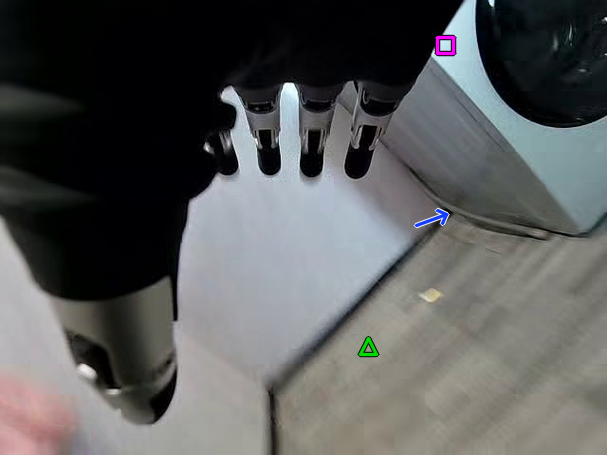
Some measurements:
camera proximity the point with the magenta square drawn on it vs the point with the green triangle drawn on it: point with the magenta square drawn on it
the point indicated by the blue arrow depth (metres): 1.27
